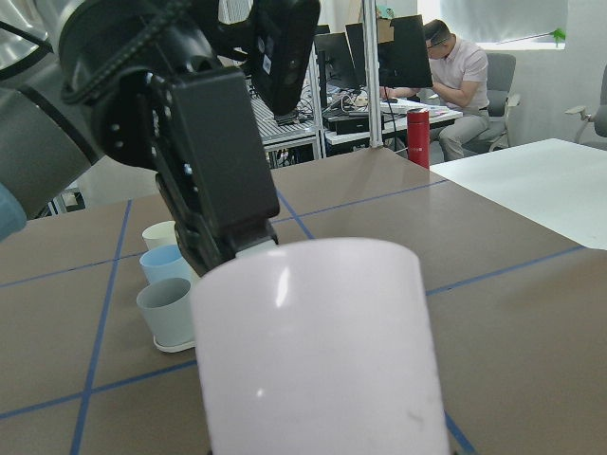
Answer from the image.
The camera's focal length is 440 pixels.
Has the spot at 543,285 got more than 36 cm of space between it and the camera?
yes
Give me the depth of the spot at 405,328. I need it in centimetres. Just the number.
13.0
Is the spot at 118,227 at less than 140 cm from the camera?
yes
